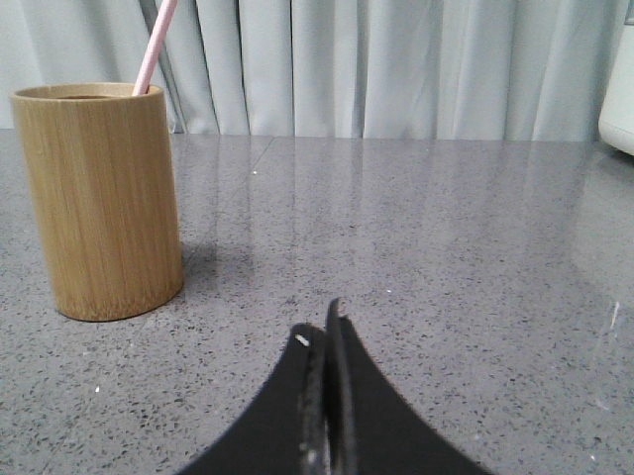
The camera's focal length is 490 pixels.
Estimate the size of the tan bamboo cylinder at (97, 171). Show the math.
Actual size ~ 15.1 cm
Edges: (85, 83), (119, 318)
Apparent size = sqrt((119 - 85)**2 + (318 - 83)**2) = 237 px
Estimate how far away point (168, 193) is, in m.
0.298
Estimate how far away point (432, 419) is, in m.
0.223
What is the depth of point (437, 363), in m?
0.259
